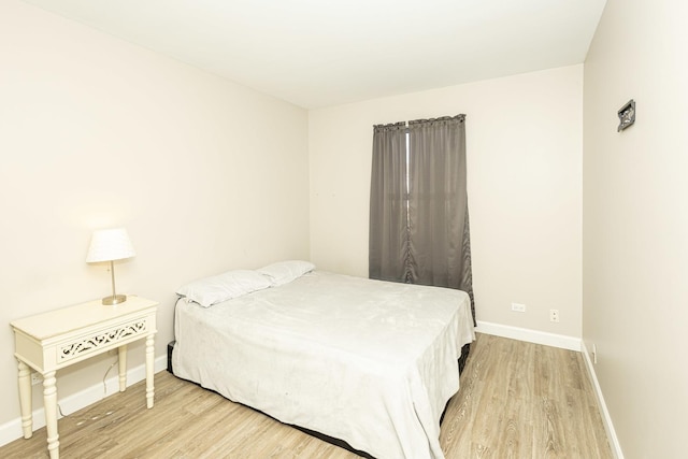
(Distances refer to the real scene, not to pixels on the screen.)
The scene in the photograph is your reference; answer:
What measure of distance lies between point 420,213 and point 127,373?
307cm

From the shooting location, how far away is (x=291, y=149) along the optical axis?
4230 millimetres

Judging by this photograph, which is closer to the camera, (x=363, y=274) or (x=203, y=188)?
(x=203, y=188)

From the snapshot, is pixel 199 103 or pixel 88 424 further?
pixel 199 103

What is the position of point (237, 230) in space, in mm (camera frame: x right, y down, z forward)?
(-1106, 11, 3469)

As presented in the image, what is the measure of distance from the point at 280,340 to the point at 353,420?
2.14 feet

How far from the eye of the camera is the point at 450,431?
2051 mm

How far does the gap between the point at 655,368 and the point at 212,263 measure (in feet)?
10.3

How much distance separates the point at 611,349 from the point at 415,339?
1.20 meters

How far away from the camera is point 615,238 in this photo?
6.40ft

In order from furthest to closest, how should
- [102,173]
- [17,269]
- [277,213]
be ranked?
[277,213]
[102,173]
[17,269]

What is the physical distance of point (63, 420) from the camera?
2188mm

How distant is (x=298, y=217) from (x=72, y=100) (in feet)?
8.39

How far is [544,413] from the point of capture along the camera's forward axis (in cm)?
221

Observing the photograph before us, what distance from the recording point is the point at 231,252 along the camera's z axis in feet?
11.2

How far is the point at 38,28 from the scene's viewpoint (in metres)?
2.08

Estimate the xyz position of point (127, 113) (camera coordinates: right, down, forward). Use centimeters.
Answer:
(-164, -88, 253)

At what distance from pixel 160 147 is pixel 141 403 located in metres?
1.95

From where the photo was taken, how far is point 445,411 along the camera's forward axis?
225cm

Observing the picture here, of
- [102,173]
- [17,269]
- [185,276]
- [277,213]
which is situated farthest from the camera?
[277,213]

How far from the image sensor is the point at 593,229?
256cm

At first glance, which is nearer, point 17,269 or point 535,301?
point 17,269

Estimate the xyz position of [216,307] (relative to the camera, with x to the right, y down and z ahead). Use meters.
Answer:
(-0.99, 0.61, 2.62)
